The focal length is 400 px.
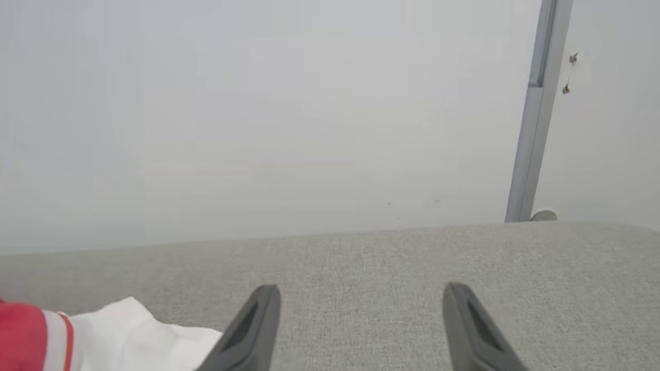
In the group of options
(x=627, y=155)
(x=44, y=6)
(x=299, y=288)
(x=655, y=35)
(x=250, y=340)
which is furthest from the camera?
(x=627, y=155)

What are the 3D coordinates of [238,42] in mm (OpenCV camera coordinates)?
(-100, -154, 467)

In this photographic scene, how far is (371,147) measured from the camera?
518 mm

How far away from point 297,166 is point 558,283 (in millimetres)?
331

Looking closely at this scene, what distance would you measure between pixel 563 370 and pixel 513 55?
37.1cm

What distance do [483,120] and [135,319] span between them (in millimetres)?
434

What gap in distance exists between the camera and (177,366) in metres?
0.22

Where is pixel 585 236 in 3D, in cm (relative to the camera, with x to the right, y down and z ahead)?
(23.8, 4.7, 36.3)

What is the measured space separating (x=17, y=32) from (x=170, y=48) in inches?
6.28

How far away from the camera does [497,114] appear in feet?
1.65

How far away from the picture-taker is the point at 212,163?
522 mm

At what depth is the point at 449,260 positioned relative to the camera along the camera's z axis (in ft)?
1.09

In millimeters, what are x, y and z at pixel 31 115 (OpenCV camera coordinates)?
(-346, -80, 492)

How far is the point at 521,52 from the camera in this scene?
472mm

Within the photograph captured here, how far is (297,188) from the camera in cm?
53.9

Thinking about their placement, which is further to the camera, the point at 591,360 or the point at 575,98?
the point at 575,98

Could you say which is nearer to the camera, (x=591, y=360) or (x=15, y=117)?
(x=591, y=360)

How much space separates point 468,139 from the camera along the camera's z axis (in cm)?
51.5

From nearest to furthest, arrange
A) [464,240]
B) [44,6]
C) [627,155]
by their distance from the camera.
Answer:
[464,240], [44,6], [627,155]

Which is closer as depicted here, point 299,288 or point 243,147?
point 299,288

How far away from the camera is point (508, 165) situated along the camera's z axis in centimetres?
52.9

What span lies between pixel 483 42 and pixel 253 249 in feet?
1.13

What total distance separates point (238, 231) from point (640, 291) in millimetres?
454
